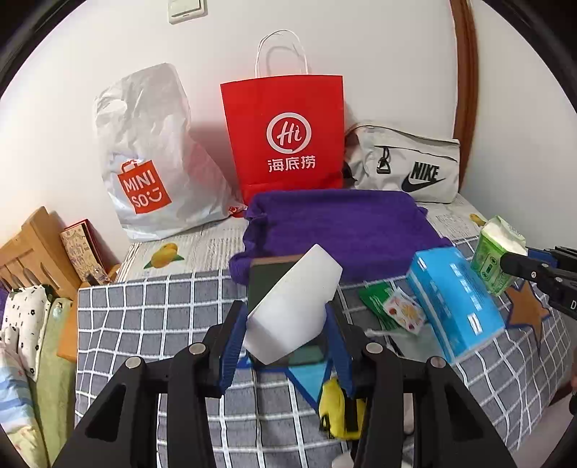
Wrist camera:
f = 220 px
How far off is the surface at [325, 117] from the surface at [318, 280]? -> 358 mm.
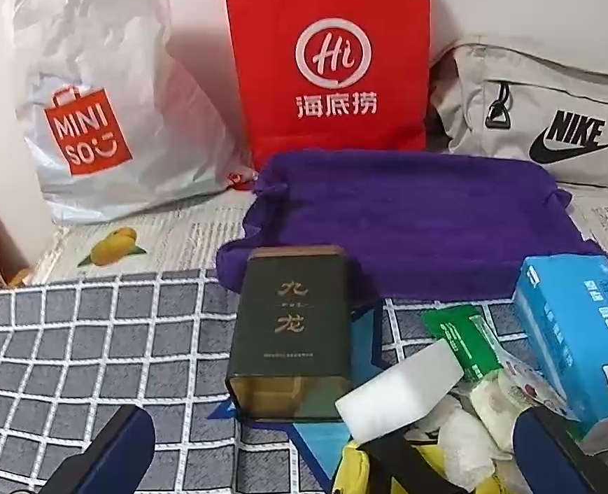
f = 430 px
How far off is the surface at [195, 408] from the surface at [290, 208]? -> 252 mm.
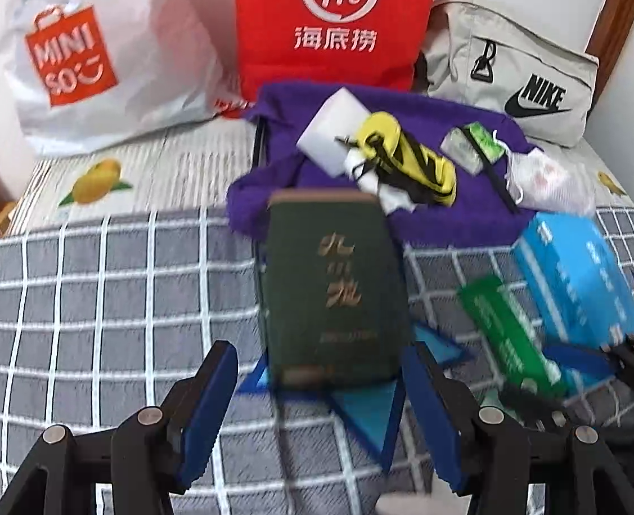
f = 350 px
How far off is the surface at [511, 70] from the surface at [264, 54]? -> 328 mm.
